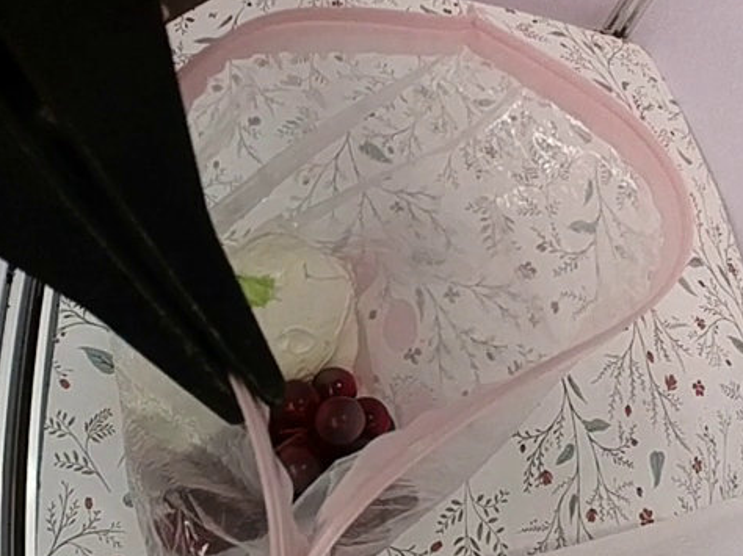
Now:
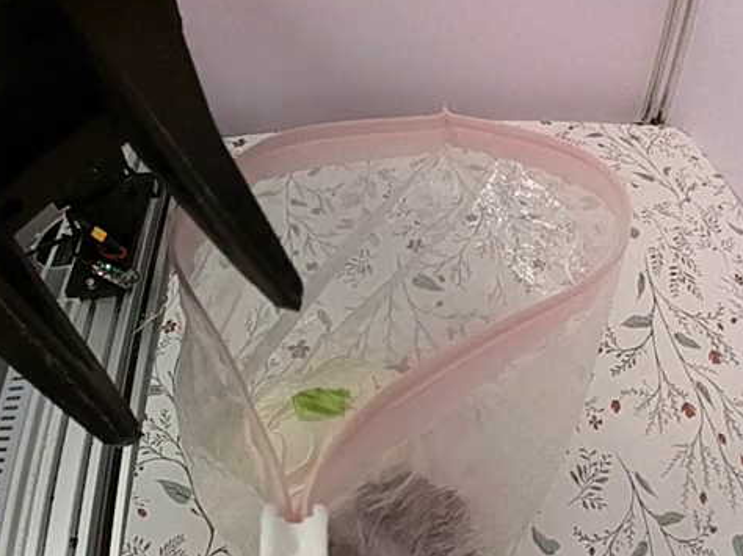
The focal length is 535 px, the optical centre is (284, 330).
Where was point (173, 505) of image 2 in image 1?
[98, 374]
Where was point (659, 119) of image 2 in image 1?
[622, 33]
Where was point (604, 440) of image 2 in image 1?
[541, 339]
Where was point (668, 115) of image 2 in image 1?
[632, 31]
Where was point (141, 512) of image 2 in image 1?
[64, 383]
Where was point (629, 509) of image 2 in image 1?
[560, 411]
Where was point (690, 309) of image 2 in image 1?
[633, 225]
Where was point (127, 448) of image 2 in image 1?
[46, 309]
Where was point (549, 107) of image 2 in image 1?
out of view
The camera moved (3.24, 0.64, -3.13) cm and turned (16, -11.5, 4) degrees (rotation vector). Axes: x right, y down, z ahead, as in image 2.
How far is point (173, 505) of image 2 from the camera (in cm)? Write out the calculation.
In image 1: (98, 374)
Lens distortion: too large to triangulate
Estimated depth ≈ 39.2 cm
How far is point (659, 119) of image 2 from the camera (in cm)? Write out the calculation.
In image 1: (622, 33)
Lens distortion: too large to triangulate
Estimated depth ≈ 63.6 cm
